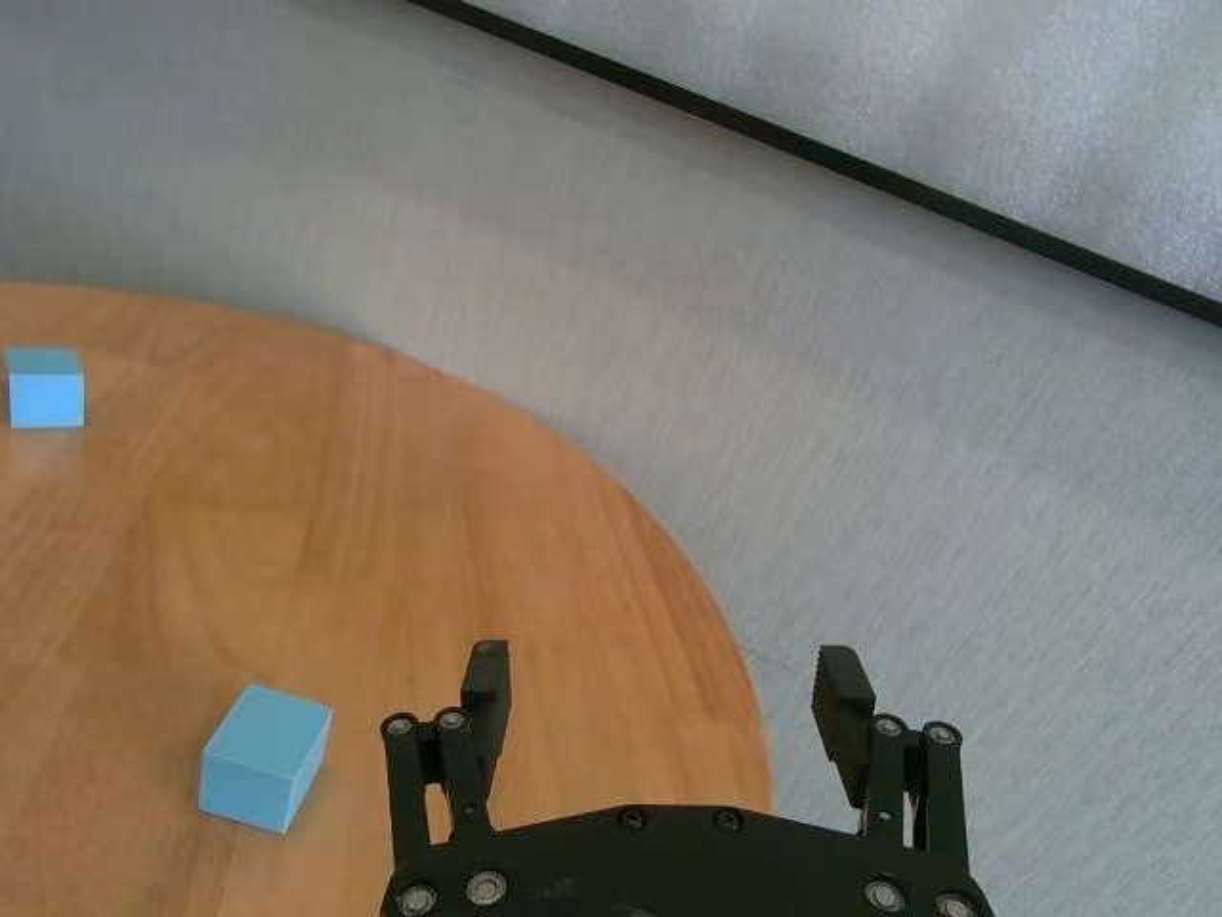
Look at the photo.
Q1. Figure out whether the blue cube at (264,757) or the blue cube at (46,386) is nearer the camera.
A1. the blue cube at (264,757)

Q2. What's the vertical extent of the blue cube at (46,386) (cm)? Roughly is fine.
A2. roughly 3cm

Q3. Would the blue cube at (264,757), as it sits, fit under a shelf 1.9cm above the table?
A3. no

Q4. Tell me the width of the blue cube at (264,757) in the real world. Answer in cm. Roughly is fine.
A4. roughly 4cm

